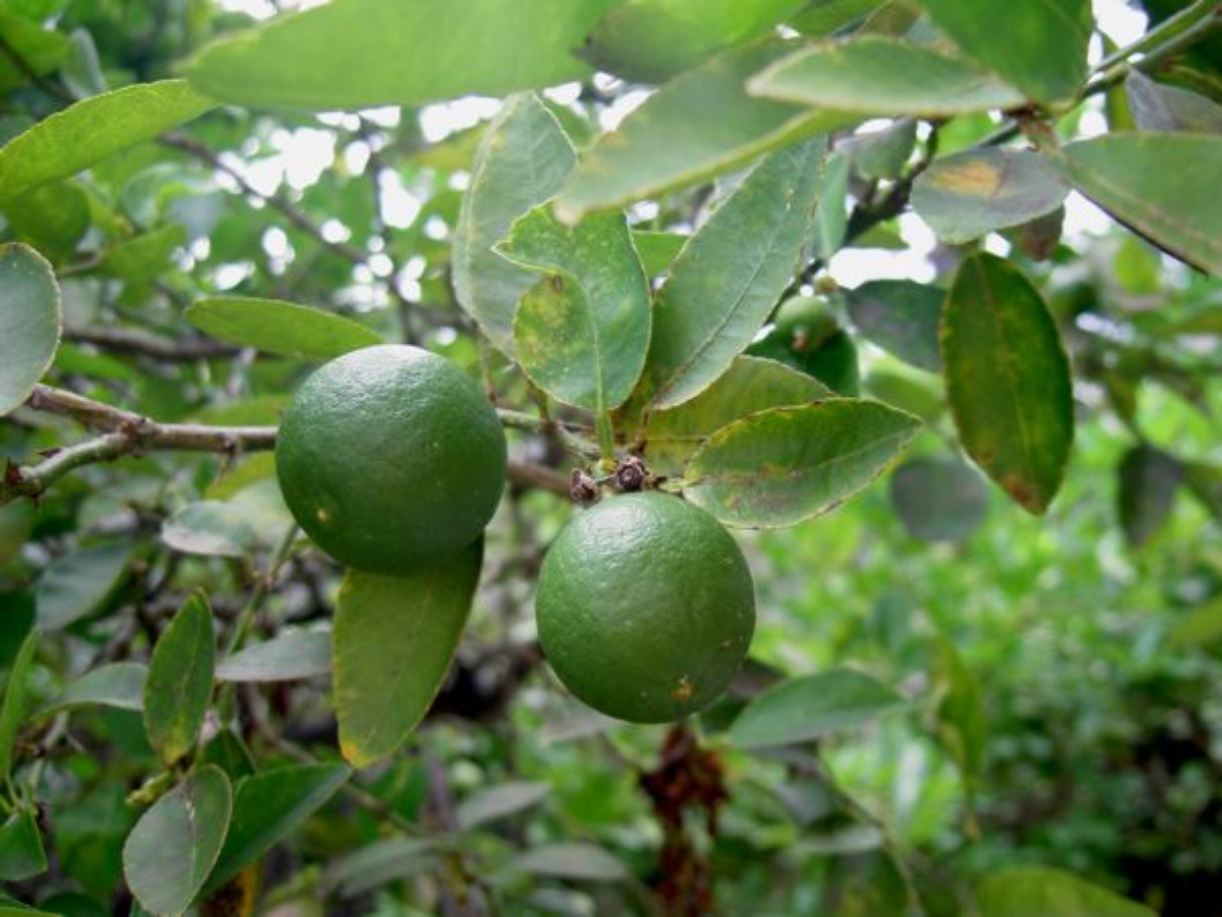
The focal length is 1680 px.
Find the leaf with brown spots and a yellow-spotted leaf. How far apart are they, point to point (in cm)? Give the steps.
Leaf with brown spots: pixel (1007, 380), depth ≈ 36.4 cm
Yellow-spotted leaf: pixel (795, 461), depth ≈ 31.8 cm
Difference across the image ≈ 5.4 cm
Depth difference = 36.4 - 31.8 = 4.6 cm
Distance = √(difference across the image² + depth difference²) = √(5.4² + 4.6²) = 7.1 cm
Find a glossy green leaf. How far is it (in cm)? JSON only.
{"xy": [689, 135], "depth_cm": 25.6}
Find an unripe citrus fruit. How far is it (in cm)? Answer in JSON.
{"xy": [392, 459], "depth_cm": 31.3}
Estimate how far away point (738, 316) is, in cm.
32.2
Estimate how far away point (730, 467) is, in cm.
32.3
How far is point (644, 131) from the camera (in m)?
0.255
